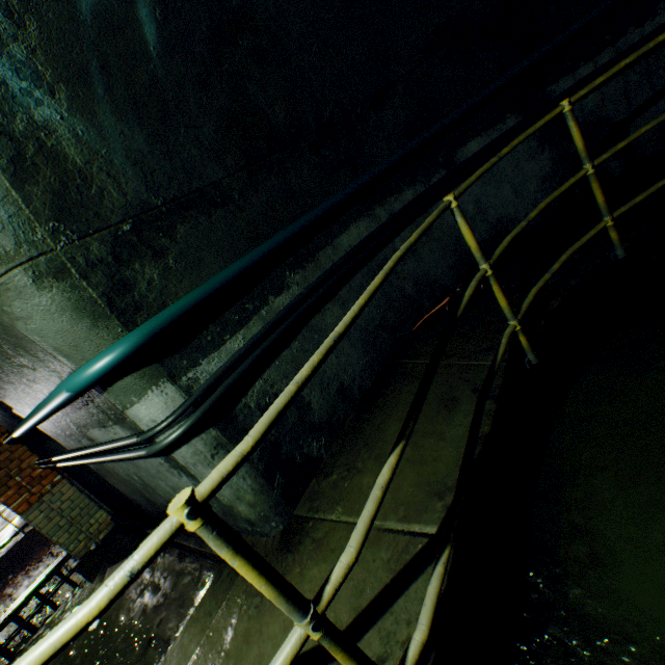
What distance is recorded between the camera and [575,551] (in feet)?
7.00

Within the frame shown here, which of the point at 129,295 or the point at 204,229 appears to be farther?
the point at 204,229

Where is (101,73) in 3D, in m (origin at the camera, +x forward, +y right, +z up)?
(1.85, -1.29, 1.44)

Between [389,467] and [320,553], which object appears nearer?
[389,467]

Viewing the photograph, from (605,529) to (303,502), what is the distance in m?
2.00

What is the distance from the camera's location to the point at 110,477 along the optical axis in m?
3.72

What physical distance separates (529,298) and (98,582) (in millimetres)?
6901

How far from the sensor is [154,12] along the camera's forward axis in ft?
6.48

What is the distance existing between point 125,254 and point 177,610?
11.9ft

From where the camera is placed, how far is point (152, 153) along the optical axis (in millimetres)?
2158

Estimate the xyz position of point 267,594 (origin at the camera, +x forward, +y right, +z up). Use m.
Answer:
(0.88, -0.17, -0.69)

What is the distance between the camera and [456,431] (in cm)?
218

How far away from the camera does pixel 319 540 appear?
83.1 inches

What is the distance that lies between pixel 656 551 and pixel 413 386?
172cm

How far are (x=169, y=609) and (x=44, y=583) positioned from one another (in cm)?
307

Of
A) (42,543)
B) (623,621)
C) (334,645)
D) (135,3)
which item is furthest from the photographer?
(42,543)

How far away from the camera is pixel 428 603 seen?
121 centimetres

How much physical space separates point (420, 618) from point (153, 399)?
1.74 metres

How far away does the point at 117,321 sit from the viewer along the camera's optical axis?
1.94 meters

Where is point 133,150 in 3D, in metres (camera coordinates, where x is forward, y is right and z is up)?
(2.06, -1.23, 1.13)

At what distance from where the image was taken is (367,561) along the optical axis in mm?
1801

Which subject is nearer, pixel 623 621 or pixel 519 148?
pixel 623 621

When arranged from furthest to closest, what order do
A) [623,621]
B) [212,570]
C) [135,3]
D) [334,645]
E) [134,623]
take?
[134,623] → [212,570] → [135,3] → [623,621] → [334,645]
